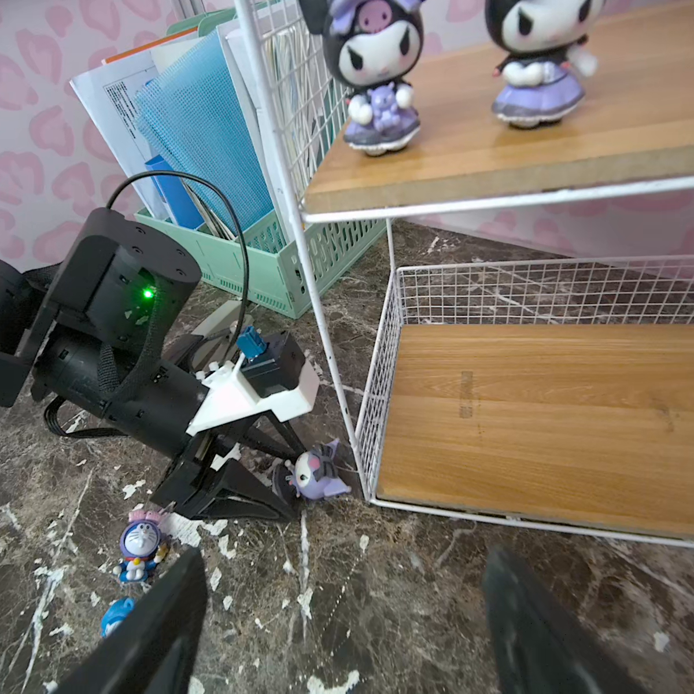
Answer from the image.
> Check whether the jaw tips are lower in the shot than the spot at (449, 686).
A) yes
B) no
B
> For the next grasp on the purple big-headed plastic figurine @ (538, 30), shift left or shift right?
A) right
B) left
A
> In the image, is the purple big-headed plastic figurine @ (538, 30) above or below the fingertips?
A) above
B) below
A
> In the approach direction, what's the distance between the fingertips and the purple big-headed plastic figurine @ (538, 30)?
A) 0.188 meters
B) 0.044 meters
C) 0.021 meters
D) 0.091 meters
D
